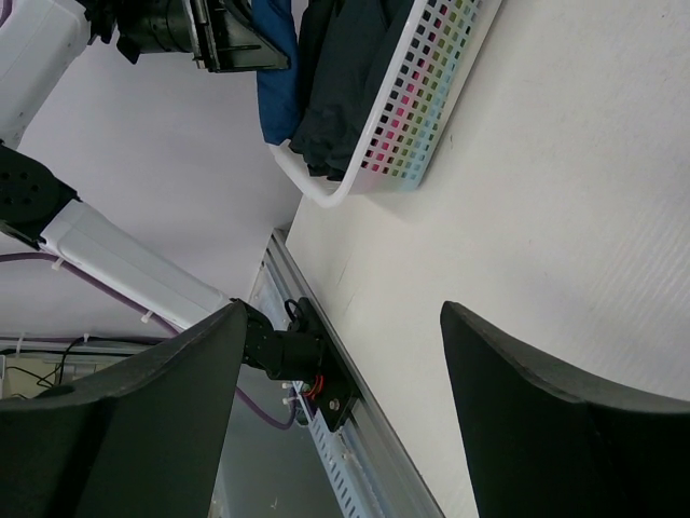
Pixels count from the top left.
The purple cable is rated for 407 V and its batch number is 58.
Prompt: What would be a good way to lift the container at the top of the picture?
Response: Grip its rim and keep it level.

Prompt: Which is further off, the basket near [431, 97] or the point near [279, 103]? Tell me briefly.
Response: The point near [279, 103] is farther.

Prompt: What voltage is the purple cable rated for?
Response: 407 V

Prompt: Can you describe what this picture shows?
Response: A robot's dark gripper fingers are over a white tabletop, with a white plastic basket of dark and blue fabric and a white robot arm nearby.

